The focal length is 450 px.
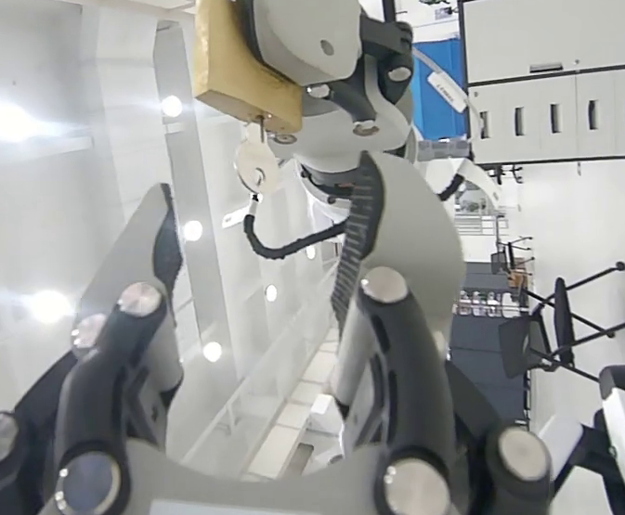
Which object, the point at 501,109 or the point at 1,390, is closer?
the point at 501,109

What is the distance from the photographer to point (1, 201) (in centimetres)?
347.2

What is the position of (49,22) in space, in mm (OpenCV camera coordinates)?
(-2404, -2184, 3554)

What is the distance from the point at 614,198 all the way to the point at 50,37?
4596 mm

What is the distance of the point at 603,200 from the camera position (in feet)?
10.174

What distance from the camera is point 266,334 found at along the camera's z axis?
6796 mm

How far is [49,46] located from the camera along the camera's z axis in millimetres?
3593

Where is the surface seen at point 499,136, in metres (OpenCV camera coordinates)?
(0.771, -0.497, 1.871)

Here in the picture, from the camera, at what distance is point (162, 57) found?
15.323ft

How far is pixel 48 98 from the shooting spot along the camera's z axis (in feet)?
12.057

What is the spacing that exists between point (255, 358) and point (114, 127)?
12.715 feet

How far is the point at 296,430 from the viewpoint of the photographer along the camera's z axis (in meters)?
6.728

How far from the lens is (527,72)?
68.18 inches

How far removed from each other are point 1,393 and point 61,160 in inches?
86.98

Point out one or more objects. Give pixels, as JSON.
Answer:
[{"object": "brass padlock", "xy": [245, 57]}, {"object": "key", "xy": [257, 165]}]

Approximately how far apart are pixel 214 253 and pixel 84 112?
2410mm

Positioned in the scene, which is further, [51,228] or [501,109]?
[51,228]
